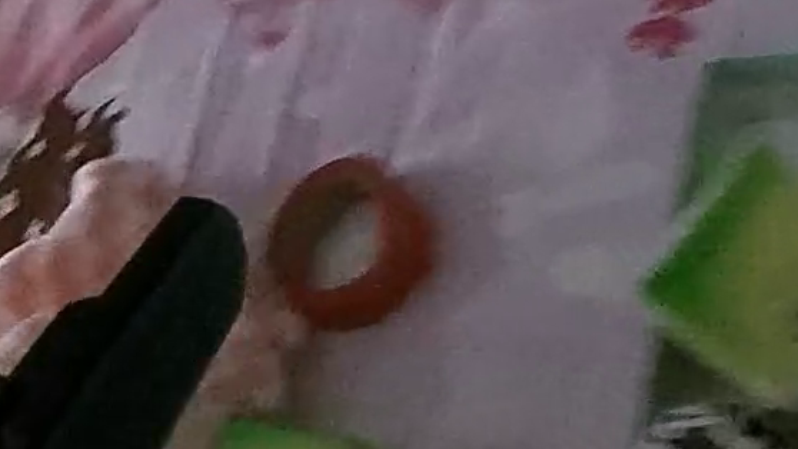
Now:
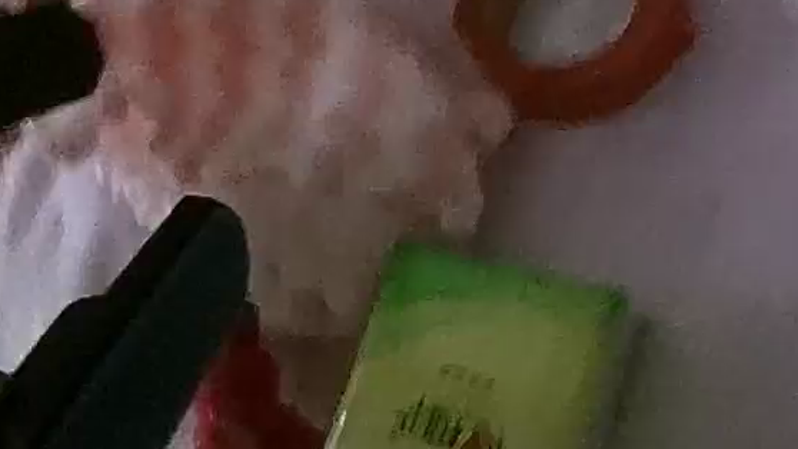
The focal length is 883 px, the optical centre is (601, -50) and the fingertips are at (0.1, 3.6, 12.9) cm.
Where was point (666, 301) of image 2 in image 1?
out of view
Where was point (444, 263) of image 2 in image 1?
[257, 430]
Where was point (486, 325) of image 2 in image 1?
out of view
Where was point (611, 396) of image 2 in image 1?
out of view
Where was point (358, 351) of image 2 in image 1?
out of view
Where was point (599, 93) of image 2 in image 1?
[364, 308]
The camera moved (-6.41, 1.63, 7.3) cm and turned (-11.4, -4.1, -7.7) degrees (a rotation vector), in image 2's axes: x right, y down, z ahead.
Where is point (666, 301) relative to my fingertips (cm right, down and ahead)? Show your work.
Match in image 1: out of view, so can't triangulate
Depth by eye ~ 16.7 cm
Right of the camera ~ 1.3 cm
Down from the camera ~ 7.0 cm
Offset = (right, down, depth) - fingertips = (1.3, 7.0, 16.7) - (0.1, 3.6, 12.9) = (1.2, 3.4, 3.8) cm
Between the fingers? no
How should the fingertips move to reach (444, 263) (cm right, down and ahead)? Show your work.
Match in image 1: (257, 430)
Lens distortion: too large to triangulate
Depth by eye ~ 15.7 cm
Right of the camera ~ -3.0 cm
Down from the camera ~ 5.9 cm
Offset = (right, down, depth) - fingertips = (-3.0, 5.9, 15.7) - (0.1, 3.6, 12.9) = (-3.1, 2.3, 2.8) cm
Between the fingers? no
